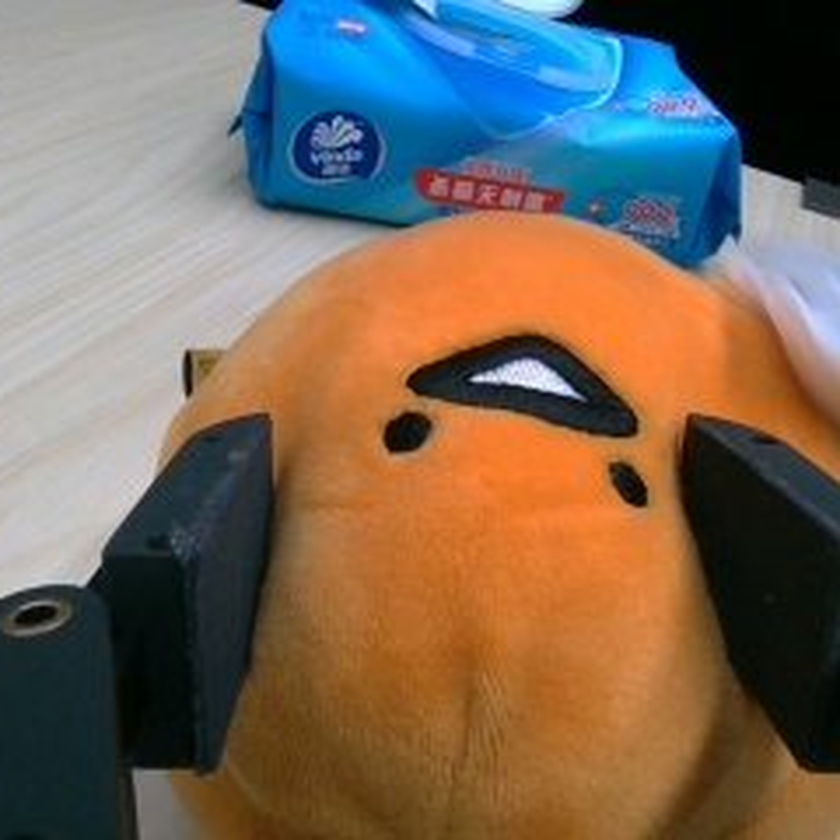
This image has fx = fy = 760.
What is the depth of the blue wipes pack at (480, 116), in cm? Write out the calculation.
Physical size ≈ 19.2 cm
Edge pixels: (251, 84), (739, 154)
Apparent size = sqrt((739 - 251)^2 + (154 - 84)^2) = 493 px
Distance = focal length * physical size / apparent size = 760 * 19.2 / 493 = 29.6 cm
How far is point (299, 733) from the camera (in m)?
0.08
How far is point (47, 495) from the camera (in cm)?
18.7
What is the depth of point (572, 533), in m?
0.08
